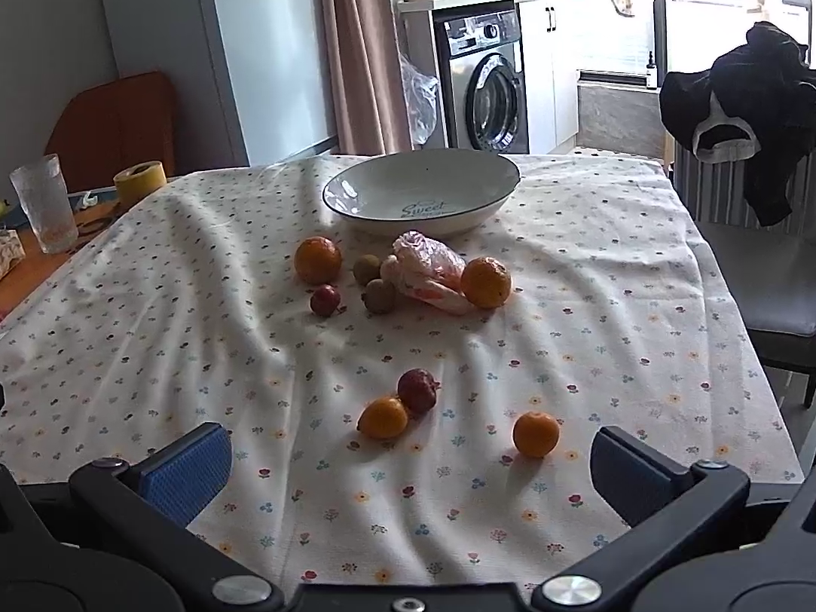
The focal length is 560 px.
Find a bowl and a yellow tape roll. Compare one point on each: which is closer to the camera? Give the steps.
Bowl: pixel (435, 192), depth ≈ 61.2 cm
Yellow tape roll: pixel (134, 182), depth ≈ 74.0 cm
Depths: 61.2 < 74.0
Closer: bowl
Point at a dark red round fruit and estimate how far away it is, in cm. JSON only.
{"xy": [419, 387], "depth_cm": 32.5}
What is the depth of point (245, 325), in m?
0.425
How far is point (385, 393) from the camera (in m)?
0.349
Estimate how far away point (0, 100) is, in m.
1.130
